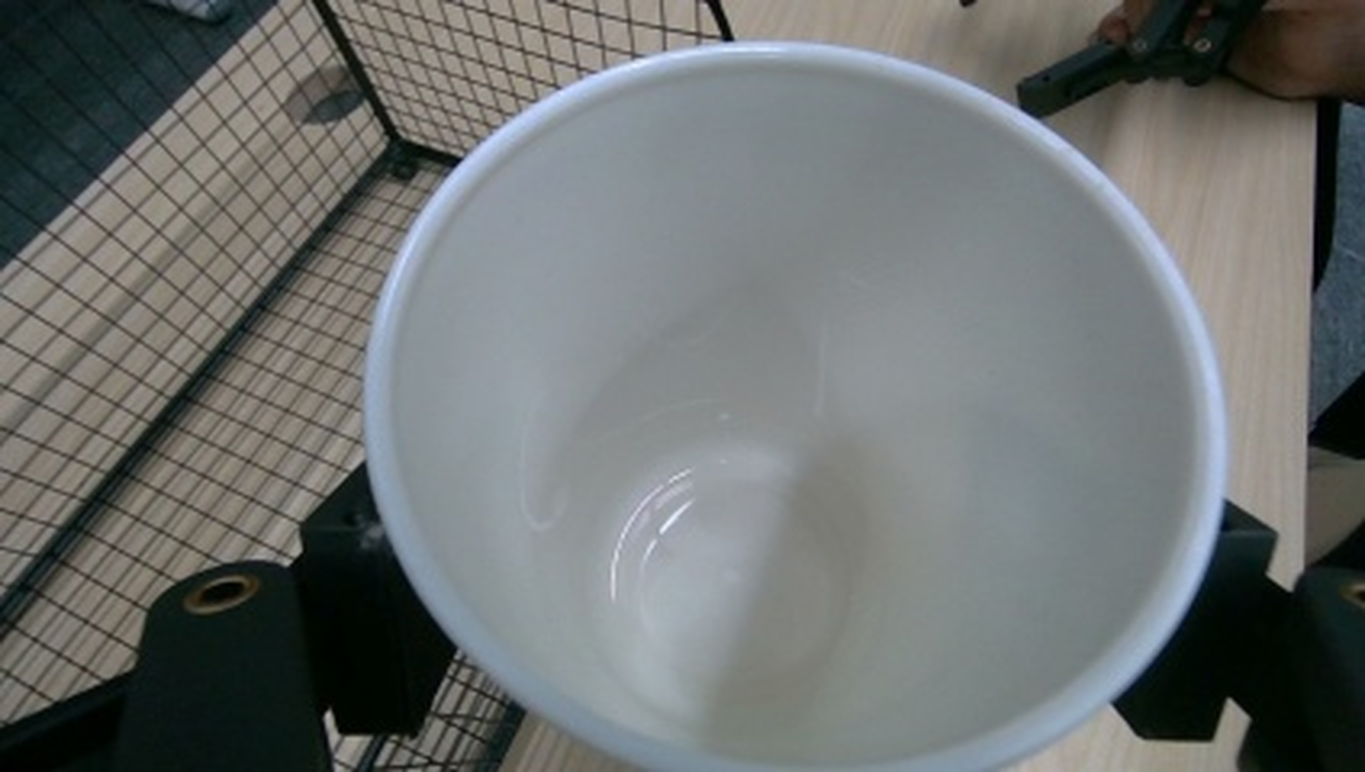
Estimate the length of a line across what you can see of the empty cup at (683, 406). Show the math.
Actual size ≈ 6.1 cm
Endpoints: (365, 406), (1221, 406)
Apparent size = 1221 - 365 = 856 px
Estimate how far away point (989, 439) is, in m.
0.075
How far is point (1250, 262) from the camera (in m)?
0.322
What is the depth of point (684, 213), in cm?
7.6
